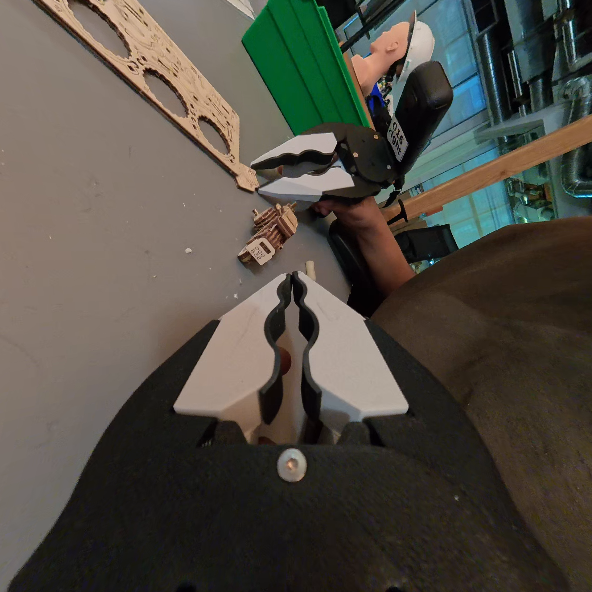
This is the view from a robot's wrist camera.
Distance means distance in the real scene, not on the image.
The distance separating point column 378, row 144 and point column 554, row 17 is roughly 481.2 cm.
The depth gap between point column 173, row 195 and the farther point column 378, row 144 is 12.5 cm.
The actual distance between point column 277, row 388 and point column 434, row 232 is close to 259.7 cm.
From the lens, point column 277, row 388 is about 7.5 cm away.
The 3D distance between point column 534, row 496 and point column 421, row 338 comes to 13.3 cm.
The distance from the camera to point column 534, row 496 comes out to 13.6 cm.
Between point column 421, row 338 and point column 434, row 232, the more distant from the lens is point column 434, row 232.
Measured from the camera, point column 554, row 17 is 280.6 cm away.
